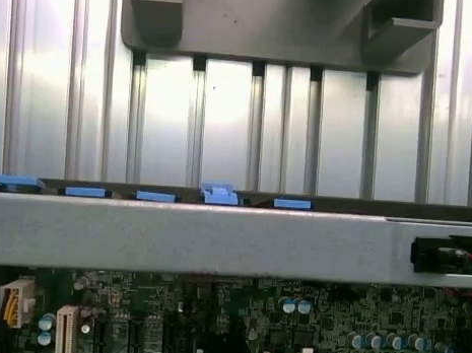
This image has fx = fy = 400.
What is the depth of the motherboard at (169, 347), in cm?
25.0
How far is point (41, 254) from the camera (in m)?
0.092
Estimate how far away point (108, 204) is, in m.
0.093
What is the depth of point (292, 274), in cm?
9.7
